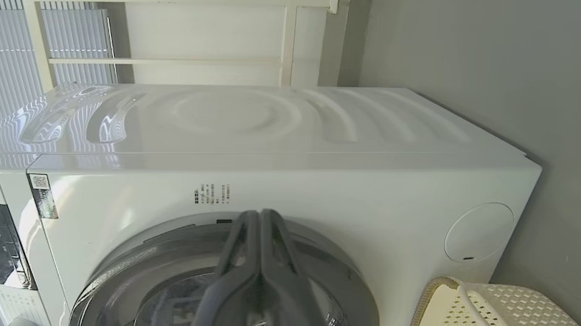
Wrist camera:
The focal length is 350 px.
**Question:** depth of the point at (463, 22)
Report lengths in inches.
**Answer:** 28.2 inches

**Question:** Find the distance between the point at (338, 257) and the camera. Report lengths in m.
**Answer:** 0.459 meters

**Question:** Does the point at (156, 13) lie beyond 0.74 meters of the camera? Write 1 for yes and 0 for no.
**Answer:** 1

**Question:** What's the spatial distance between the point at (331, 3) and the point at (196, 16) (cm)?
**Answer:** 41.3 centimeters

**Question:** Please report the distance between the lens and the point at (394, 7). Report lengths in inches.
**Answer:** 38.6 inches

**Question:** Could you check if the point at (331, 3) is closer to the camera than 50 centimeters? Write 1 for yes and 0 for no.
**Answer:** 0

